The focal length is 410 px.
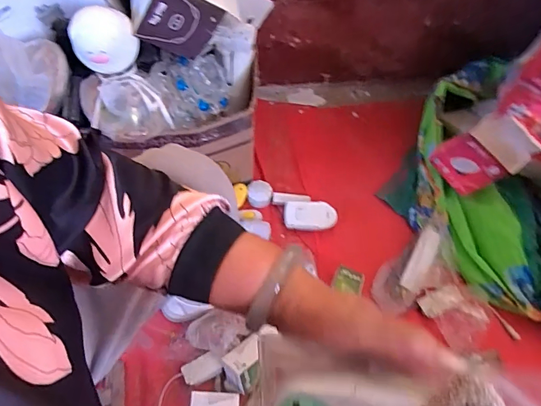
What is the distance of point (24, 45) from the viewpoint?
66.8cm

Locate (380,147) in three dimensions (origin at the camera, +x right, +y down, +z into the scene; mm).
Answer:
(264, -136, 1010)

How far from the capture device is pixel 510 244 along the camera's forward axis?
31.71 inches

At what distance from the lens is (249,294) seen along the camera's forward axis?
301 mm

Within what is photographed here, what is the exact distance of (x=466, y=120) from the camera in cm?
100.0

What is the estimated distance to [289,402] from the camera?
0.272m

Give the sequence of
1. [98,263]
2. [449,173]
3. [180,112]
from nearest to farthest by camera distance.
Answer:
[98,263], [180,112], [449,173]

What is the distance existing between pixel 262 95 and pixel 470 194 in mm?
560

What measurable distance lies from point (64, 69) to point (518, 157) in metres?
0.791

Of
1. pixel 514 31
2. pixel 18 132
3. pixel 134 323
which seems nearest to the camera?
pixel 18 132

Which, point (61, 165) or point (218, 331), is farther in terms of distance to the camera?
point (218, 331)

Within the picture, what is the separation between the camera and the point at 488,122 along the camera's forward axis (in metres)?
0.758

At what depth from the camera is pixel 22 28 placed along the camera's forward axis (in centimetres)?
67.4

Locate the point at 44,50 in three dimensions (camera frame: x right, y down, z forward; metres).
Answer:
(-0.373, -0.251, 0.641)

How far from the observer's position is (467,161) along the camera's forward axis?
0.796 m

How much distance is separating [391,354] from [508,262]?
2.210ft

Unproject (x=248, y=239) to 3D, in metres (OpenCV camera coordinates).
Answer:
(-0.018, 0.029, 0.319)

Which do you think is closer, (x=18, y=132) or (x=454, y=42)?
(x=18, y=132)

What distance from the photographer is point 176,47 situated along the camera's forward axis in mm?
660

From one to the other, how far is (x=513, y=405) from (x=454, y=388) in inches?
1.34

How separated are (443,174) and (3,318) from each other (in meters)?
0.792

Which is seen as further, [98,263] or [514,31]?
[514,31]

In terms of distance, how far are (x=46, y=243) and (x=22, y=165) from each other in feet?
0.181
